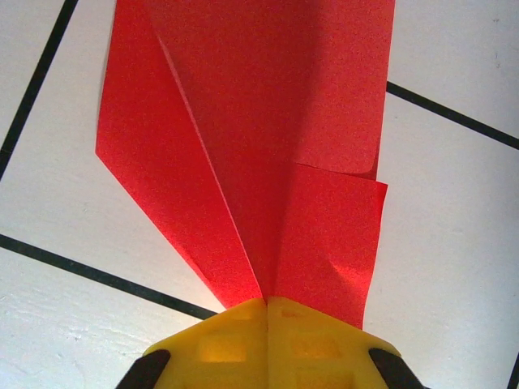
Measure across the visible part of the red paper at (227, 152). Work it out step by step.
Physical size ≈ 9.8 cm
Edges: (97, 145), (375, 162)
Size in pixels = √((375 - 97)² + (162 - 145)²) = 279 px
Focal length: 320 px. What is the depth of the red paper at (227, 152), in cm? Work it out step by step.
Distance = focal length · physical size / size in pixels = 320 · 9.8 / 279 = 11.2 cm
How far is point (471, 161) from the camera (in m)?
0.120
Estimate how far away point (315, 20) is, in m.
0.113
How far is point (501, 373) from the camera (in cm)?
12.1
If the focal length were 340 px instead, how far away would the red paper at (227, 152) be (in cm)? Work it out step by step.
Distance = focal length · physical size / size in pixels = 340 · 9.8 / 279 = 11.9 cm
